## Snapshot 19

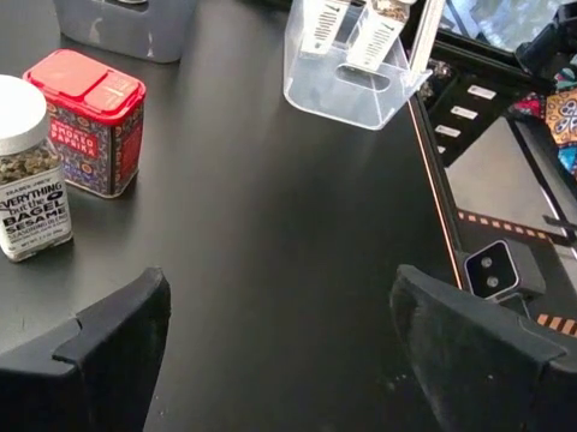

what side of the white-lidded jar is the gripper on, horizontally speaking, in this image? right
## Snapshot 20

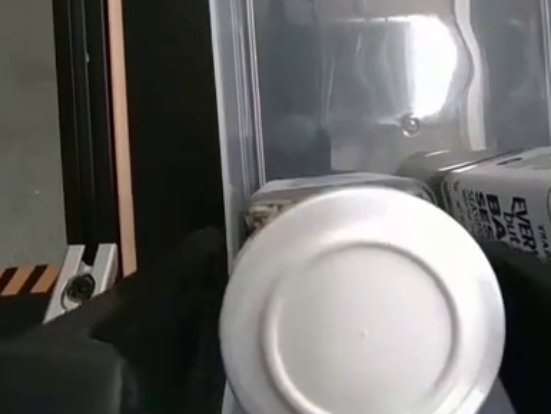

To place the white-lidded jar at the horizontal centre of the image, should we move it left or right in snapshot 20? left
